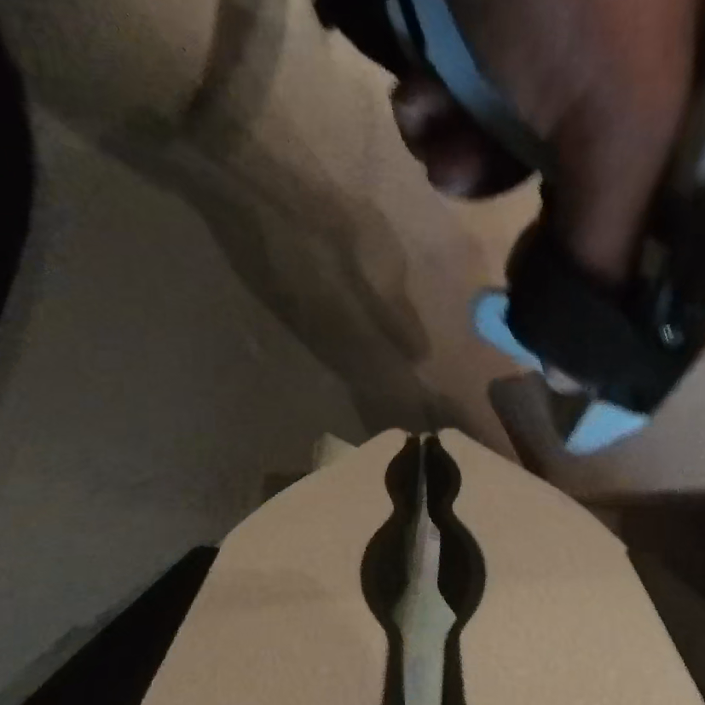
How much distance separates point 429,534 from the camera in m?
0.21

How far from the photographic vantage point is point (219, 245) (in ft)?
0.61

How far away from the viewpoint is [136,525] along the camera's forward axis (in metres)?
0.15

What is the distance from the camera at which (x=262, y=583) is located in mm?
87

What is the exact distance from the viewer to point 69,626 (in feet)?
0.45

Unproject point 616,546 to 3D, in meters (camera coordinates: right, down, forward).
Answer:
(0.037, 0.027, 0.089)

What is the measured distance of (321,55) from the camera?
0.23 metres

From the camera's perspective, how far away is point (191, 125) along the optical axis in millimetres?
188

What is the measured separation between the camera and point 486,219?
0.28 meters

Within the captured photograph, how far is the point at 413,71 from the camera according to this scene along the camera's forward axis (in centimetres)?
17.2
